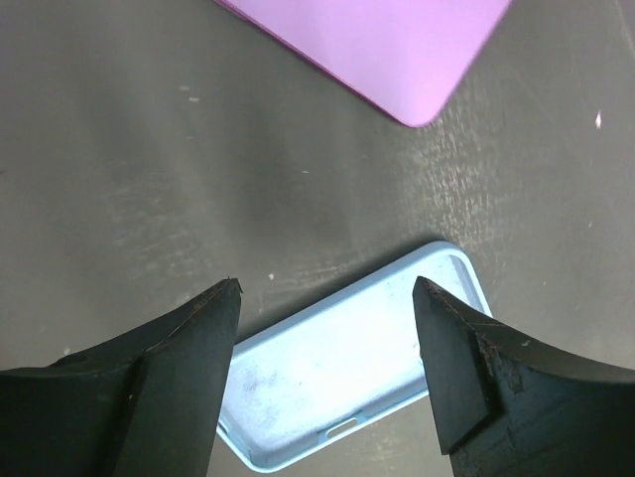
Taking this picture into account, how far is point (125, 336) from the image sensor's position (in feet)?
0.298

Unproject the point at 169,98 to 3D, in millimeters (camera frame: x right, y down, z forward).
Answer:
(-61, -56, 153)

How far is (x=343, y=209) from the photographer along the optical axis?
178 mm

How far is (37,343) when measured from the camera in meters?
0.182

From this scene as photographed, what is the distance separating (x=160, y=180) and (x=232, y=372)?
10.2cm

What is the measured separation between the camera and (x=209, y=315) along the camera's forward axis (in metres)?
0.112

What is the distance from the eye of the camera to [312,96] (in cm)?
15.9

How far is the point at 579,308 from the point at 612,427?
7.75 inches

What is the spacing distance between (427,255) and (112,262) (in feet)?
0.477

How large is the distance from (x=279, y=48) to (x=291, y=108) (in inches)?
0.91

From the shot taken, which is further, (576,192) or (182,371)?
(576,192)

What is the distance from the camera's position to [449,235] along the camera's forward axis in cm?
18.9

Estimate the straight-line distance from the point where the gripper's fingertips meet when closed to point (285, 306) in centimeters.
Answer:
4.8

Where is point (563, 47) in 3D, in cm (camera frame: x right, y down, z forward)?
(10.4, -8.3, 16.5)

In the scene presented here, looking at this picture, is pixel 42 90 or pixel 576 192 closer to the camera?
pixel 42 90

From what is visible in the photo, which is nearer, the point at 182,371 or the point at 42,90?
the point at 182,371

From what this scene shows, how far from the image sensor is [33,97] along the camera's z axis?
14.7 cm

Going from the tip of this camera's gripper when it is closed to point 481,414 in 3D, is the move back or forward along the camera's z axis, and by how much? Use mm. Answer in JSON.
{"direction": "back", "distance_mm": 66}

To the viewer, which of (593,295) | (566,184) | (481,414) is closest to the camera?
(481,414)

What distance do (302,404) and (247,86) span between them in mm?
163

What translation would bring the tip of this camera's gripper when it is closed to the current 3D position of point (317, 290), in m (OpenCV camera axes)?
(-0.004, 0.006, 0.041)

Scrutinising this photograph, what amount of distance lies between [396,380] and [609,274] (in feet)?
0.426

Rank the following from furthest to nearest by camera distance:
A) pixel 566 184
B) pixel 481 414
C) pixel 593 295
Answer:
pixel 593 295, pixel 566 184, pixel 481 414

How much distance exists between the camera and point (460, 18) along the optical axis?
0.150 metres

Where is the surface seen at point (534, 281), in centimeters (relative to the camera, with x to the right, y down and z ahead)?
(11.2, 2.3, 20.4)

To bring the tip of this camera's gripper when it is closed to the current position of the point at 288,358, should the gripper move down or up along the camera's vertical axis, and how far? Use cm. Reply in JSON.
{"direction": "down", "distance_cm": 4.2}

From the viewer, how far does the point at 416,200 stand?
181 millimetres
